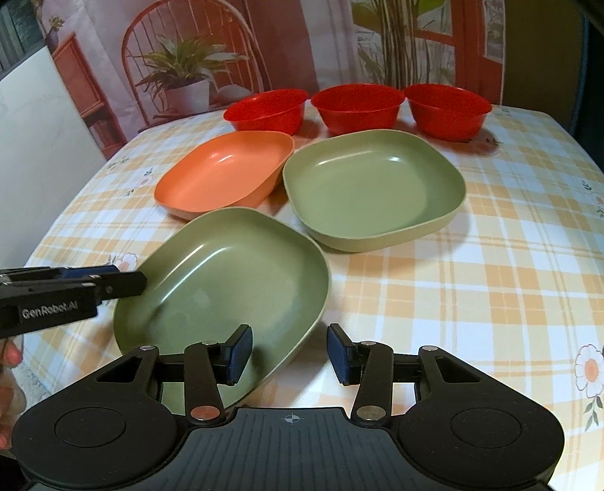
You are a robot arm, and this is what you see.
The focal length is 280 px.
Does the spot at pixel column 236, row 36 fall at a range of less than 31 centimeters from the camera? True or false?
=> False
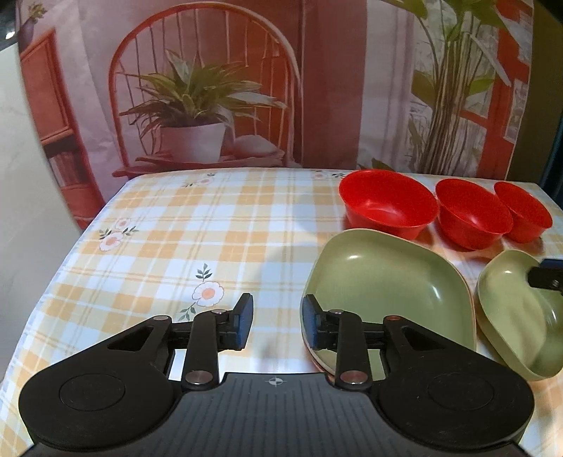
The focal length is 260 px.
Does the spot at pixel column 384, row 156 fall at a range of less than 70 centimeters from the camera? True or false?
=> True
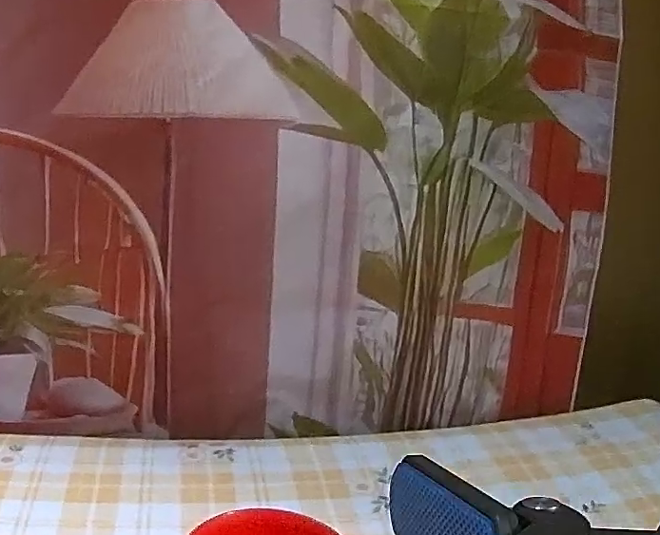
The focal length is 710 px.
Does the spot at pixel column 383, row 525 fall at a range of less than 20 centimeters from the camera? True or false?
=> False
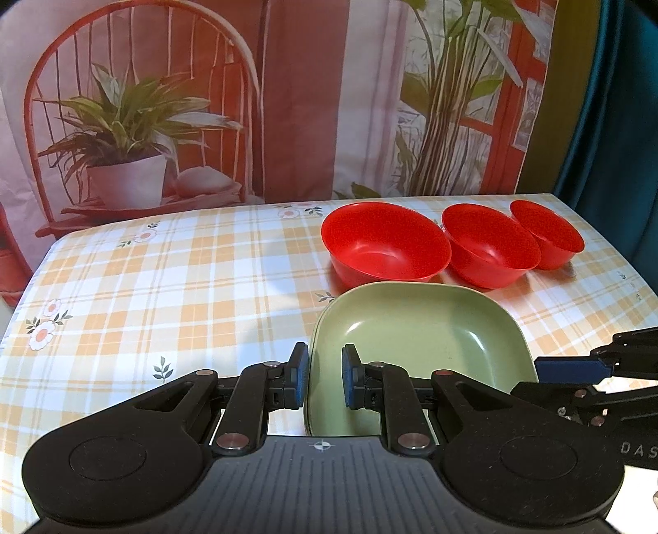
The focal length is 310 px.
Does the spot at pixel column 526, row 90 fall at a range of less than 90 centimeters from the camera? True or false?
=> True
